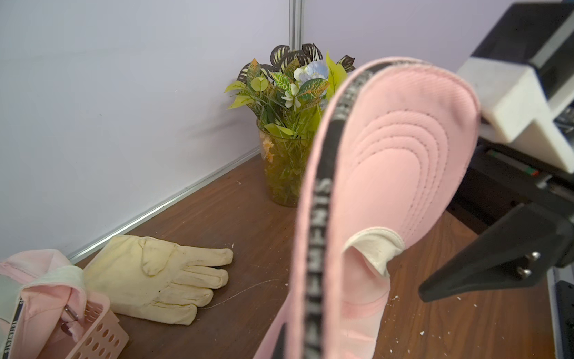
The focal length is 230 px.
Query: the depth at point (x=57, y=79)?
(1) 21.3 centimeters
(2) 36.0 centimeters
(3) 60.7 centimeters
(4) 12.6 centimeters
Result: 2
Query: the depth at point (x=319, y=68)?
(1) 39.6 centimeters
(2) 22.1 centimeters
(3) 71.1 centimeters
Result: 1
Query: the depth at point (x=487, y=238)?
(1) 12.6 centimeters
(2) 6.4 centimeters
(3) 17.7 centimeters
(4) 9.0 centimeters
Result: 1
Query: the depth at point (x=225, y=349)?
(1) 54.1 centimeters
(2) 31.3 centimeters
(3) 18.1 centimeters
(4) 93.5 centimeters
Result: 2
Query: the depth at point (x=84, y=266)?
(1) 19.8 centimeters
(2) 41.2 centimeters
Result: 2
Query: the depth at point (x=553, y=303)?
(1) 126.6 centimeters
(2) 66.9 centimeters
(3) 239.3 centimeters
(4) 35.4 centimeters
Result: 4
